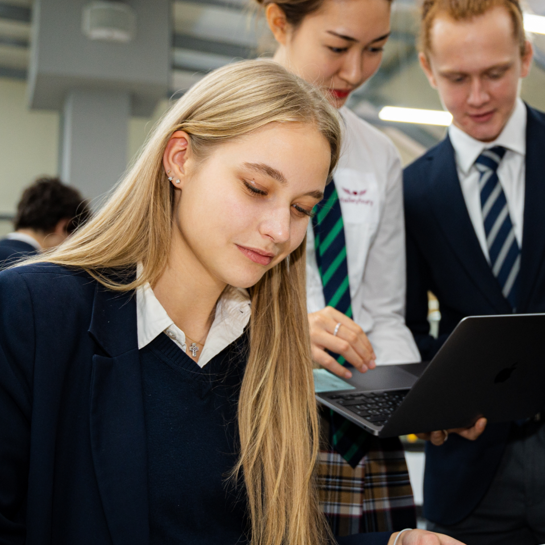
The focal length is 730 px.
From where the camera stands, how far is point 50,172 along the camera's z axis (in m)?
6.34

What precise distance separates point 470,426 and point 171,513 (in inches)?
24.1

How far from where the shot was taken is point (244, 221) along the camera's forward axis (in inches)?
42.4

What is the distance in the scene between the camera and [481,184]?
1.83 meters

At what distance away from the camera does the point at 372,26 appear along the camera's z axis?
65.3 inches

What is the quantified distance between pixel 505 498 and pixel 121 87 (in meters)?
5.01

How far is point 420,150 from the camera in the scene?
9.28ft

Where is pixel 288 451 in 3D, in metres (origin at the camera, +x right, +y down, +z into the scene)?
(0.03, 0.29, 1.18)

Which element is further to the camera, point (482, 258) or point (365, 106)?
point (365, 106)

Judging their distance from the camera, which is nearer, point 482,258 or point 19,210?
point 482,258

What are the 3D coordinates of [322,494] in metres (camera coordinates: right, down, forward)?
(0.09, 0.41, 1.35)

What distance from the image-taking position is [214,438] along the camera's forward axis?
3.60 feet

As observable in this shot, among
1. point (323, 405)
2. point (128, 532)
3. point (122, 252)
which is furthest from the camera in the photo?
point (323, 405)

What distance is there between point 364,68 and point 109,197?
77cm

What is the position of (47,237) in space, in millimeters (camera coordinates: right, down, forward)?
(-981, -153, 3202)

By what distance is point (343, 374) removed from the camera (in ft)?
4.55

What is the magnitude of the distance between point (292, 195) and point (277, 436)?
1.28 feet

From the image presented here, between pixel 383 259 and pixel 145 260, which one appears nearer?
pixel 145 260

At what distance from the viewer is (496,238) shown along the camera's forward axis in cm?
177

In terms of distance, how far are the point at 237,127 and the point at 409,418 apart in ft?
1.73

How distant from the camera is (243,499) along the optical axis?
1105mm

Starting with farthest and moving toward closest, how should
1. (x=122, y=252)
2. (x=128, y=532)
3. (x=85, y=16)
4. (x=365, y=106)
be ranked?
1. (x=85, y=16)
2. (x=365, y=106)
3. (x=122, y=252)
4. (x=128, y=532)

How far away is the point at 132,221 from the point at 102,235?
0.17 feet
